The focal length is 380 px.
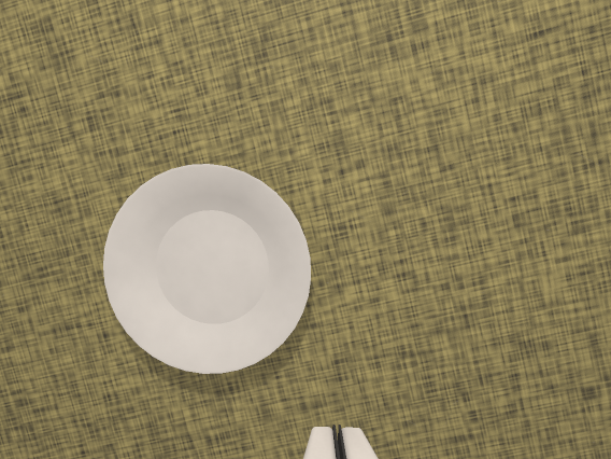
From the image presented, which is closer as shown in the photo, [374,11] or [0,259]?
[374,11]

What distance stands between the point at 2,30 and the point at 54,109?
0.10 metres

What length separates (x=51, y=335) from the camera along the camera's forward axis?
41.7 centimetres

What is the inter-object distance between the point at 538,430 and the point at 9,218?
605 mm

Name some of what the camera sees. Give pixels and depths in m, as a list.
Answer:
- plate [207, 268]: 0.396 m

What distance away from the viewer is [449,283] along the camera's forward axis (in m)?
0.38

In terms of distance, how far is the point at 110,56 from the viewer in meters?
0.39

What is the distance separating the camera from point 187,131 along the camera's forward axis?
0.39 m

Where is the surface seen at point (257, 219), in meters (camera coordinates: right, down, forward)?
(-0.049, -0.010, 0.385)

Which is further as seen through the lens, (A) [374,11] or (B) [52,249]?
(B) [52,249]

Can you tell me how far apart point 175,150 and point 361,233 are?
0.692ft

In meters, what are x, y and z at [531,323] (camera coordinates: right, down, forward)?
(0.230, 0.095, 0.381)

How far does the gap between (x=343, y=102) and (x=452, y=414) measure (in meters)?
0.34

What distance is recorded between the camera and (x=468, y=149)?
37.5 cm

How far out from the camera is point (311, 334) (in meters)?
0.40

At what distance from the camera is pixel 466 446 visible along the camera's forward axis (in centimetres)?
39.3

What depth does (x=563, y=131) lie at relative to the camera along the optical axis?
368mm
